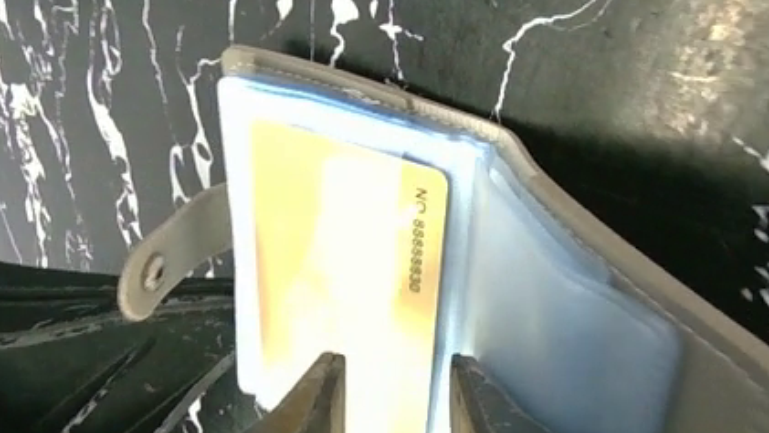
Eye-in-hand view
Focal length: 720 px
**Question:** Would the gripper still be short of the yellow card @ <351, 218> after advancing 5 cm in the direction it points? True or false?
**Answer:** false

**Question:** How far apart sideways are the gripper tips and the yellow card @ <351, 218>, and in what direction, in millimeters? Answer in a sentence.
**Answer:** In the left-right direction, the yellow card @ <351, 218> is displaced from the claw by 11 mm left.

